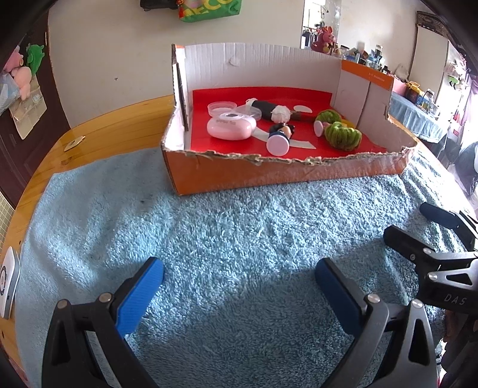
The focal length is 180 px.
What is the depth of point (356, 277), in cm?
10.3
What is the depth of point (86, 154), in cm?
20.7
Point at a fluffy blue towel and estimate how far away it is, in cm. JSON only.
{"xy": [239, 311], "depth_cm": 9.4}
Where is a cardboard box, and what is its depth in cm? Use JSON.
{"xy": [361, 90], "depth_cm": 20.5}
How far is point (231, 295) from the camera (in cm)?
10.0
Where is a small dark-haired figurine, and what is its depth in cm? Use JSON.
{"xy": [281, 132], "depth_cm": 16.2}
